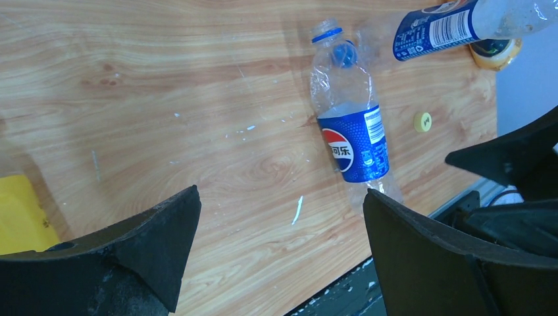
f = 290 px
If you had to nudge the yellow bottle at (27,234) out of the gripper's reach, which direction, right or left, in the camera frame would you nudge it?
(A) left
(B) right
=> (A)
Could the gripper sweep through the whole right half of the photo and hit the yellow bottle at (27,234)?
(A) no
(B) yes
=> (A)
